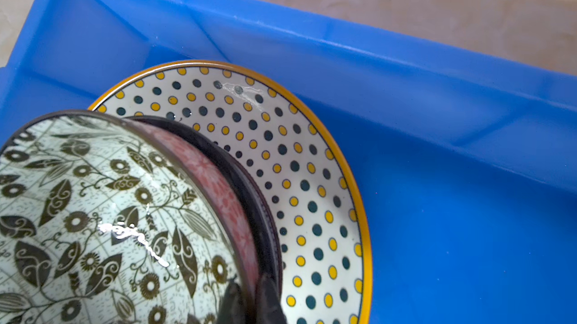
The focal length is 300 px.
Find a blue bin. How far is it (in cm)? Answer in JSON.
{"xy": [524, 173], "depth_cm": 17.0}
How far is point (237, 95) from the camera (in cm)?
18.9
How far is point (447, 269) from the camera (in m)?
0.176
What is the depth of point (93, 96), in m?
0.235
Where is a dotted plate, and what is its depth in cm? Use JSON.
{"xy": [215, 96], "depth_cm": 19.7}
